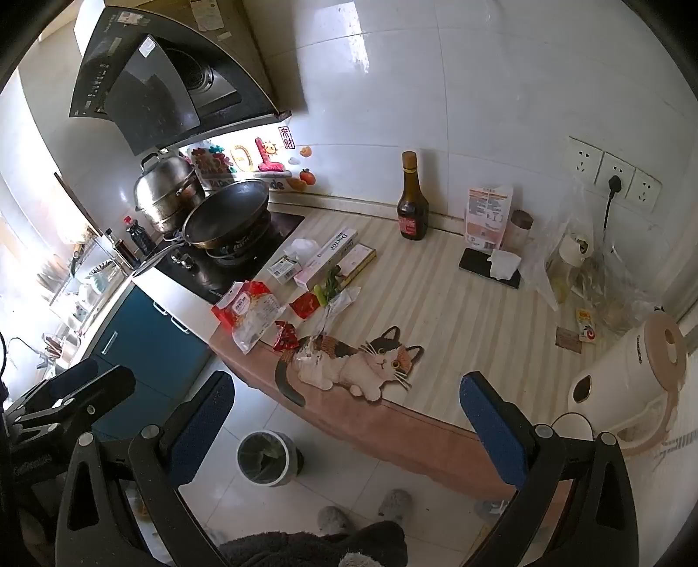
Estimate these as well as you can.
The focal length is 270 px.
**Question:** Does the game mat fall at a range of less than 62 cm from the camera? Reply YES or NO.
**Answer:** The camera can't see the game mat from here.

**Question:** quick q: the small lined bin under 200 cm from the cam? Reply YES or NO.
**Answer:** YES.

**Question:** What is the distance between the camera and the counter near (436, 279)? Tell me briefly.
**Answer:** Along the camera's viewing axis, the counter near (436, 279) is 58.6 cm out.

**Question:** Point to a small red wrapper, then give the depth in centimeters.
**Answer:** (286, 338), 55.5 cm

